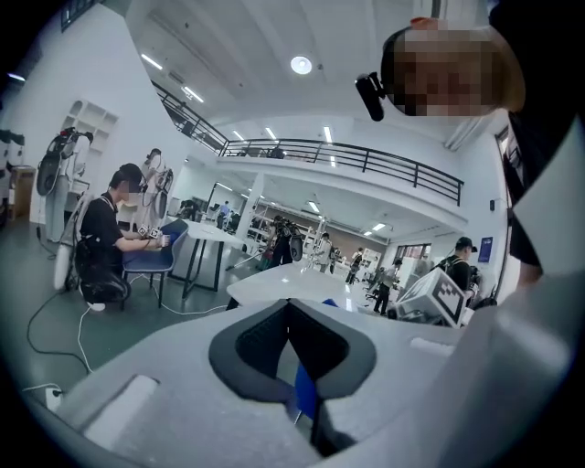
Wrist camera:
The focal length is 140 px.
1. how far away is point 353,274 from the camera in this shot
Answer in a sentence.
The image puts point 353,274 at a depth of 536 centimeters.
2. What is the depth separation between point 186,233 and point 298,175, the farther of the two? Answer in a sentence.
How much farther point 298,175 is than point 186,233 from the camera: 249 centimeters.
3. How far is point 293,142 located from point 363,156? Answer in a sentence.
Measured point to point, point 293,142 and point 363,156 are 218 centimeters apart.
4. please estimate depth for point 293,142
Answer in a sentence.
The estimated depth of point 293,142 from the camera is 396 centimeters.
